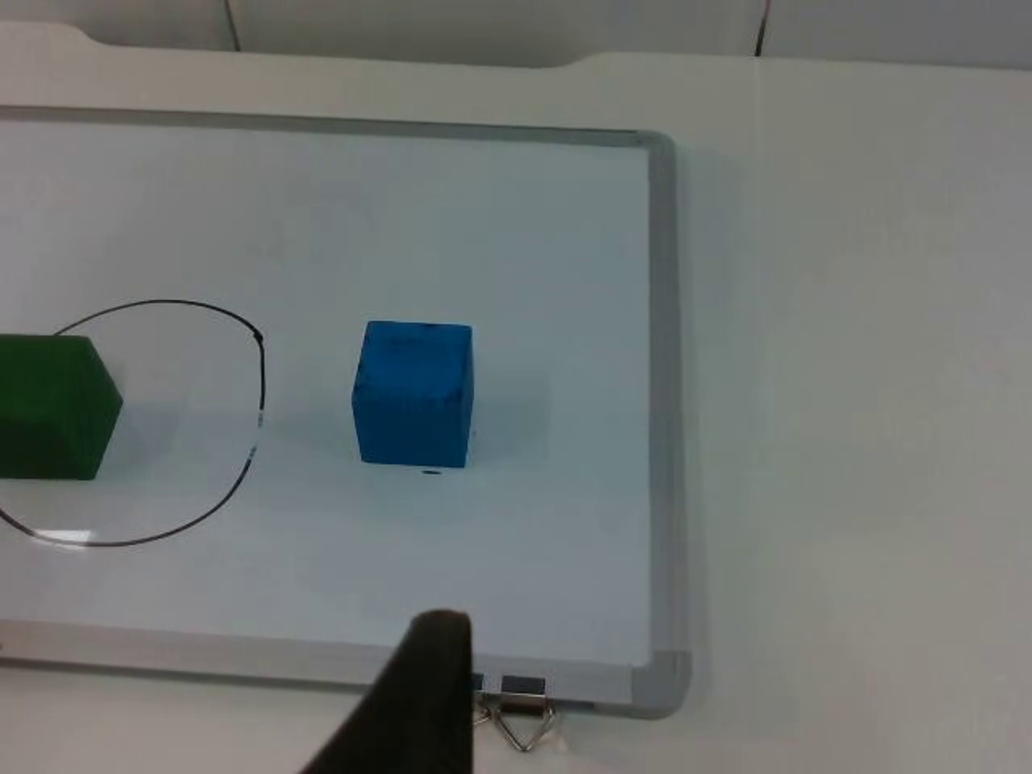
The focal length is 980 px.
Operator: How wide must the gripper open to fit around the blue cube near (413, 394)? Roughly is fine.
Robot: Roughly 5 centimeters.
